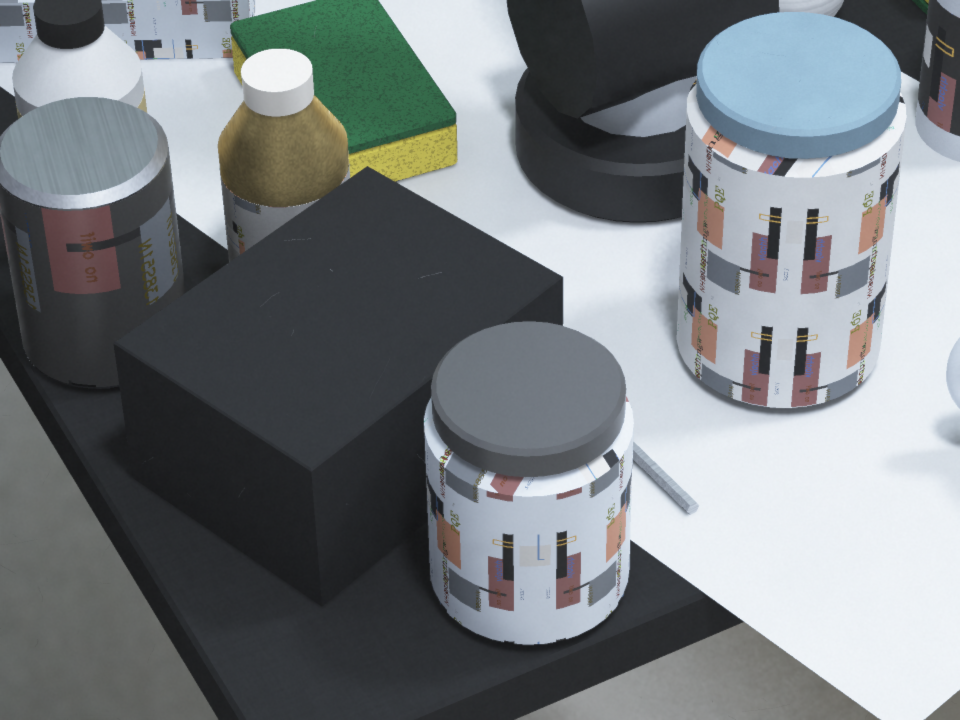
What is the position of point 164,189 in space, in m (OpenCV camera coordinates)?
(-0.133, -0.072, 1.178)

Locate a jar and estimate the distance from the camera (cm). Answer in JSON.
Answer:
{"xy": [789, 208], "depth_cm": 112.7}

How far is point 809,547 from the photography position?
3.774 ft

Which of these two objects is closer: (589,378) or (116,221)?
(589,378)

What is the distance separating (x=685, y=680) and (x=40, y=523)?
523 millimetres

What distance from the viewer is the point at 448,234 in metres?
1.177

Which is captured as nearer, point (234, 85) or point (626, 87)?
point (626, 87)

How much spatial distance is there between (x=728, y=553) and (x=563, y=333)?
0.426 feet

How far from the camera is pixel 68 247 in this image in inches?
45.88

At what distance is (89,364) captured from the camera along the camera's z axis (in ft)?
3.972

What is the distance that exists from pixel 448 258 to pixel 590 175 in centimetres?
14.2

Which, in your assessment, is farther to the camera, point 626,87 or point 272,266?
point 626,87

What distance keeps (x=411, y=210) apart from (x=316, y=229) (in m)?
0.042

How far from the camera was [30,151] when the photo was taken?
1.173 meters

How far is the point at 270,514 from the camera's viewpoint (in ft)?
3.667

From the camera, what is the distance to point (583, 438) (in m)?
1.044

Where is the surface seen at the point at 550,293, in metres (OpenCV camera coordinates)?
(0.029, -0.027, 1.155)

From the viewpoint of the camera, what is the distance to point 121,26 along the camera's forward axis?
1385 mm
